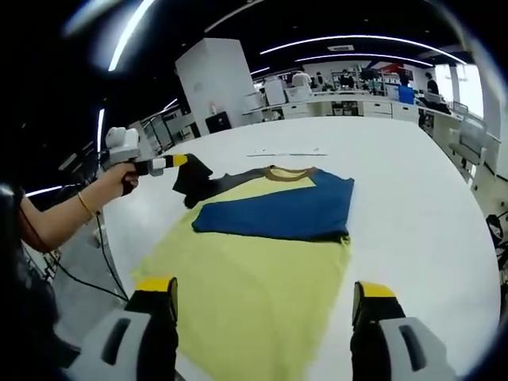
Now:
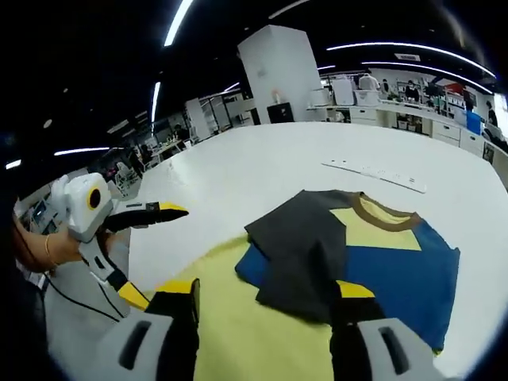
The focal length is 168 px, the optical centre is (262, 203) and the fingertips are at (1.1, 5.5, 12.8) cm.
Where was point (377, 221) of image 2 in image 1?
[282, 178]
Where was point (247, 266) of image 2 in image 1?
[199, 223]
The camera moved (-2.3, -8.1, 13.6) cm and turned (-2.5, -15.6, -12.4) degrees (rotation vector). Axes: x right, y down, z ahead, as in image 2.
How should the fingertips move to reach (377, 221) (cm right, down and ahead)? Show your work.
Same point in image 1: (282, 178)
Lens distortion: too large to triangulate
Estimated depth ~ 22.3 cm
Right of the camera ~ 18.4 cm
Down from the camera ~ 2.9 cm
Offset = (right, down, depth) - fingertips = (18.4, 2.9, 22.3) - (1.1, 5.5, 12.8) = (17.3, -2.6, 9.5) cm
Would closing now pinch that exact spot? no
